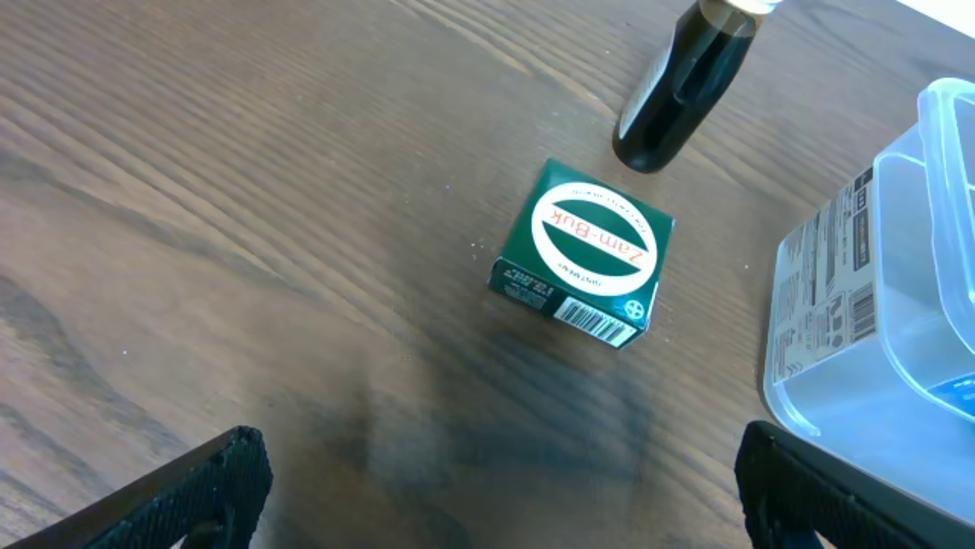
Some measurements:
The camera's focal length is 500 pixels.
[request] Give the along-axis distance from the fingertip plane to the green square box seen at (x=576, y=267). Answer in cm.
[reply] 10.9 centimetres
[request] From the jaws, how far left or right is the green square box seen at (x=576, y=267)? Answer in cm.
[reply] right by 3.5 centimetres
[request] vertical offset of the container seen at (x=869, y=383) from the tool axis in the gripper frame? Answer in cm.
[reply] down by 3.2 centimetres
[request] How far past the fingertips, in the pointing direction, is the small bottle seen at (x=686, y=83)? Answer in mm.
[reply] 165 millimetres
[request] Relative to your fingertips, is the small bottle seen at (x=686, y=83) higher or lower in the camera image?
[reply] higher
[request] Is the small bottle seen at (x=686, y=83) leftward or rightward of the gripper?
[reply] right
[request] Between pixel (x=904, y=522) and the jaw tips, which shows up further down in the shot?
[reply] pixel (x=904, y=522)
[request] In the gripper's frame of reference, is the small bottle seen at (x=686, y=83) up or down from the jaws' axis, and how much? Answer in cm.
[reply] up by 5.3 centimetres
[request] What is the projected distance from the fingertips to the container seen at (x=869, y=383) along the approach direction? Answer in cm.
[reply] 6.1 centimetres
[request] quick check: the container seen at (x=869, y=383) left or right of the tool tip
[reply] right
